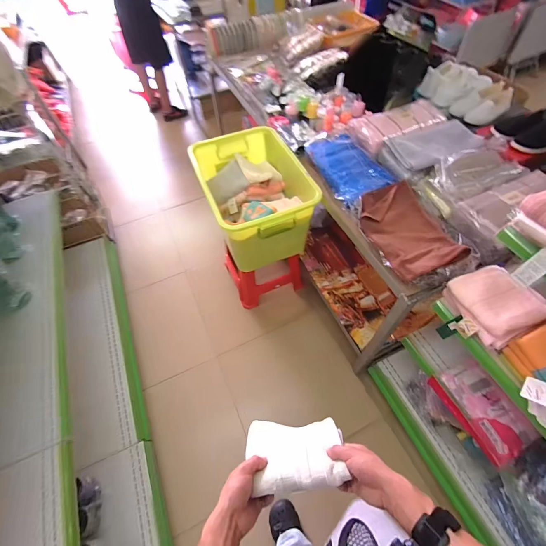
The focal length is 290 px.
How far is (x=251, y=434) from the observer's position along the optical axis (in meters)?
0.599

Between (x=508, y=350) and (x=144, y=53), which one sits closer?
(x=508, y=350)

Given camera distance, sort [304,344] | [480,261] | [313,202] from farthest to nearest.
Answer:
[304,344] → [313,202] → [480,261]

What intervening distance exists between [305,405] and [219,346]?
1.755 ft

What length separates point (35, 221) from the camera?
1.220 m

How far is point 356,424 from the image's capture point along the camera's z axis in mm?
1357

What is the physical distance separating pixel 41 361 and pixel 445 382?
4.321 ft

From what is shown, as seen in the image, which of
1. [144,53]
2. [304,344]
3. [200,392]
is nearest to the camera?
[200,392]

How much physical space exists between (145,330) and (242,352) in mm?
509

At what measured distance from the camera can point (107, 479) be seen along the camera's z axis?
3.403 feet

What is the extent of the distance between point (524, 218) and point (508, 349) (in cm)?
36.6

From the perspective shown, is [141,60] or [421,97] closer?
[421,97]

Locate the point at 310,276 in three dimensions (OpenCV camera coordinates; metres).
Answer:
(0.187, 0.015, 1.439)

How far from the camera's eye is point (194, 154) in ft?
3.921

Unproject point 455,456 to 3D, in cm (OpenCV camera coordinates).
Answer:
(67.1, 67.4, 107.1)

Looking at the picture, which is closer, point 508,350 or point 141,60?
point 508,350

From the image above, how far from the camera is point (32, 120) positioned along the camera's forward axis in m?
1.267

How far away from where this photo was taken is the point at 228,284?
5.527 ft

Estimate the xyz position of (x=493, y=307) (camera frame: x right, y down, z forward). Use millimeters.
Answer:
(555, 87, 733)

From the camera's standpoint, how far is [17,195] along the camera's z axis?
1.490 m

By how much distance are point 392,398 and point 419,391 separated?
0.121m

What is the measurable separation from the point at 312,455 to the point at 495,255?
74.5cm

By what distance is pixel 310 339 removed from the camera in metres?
1.534
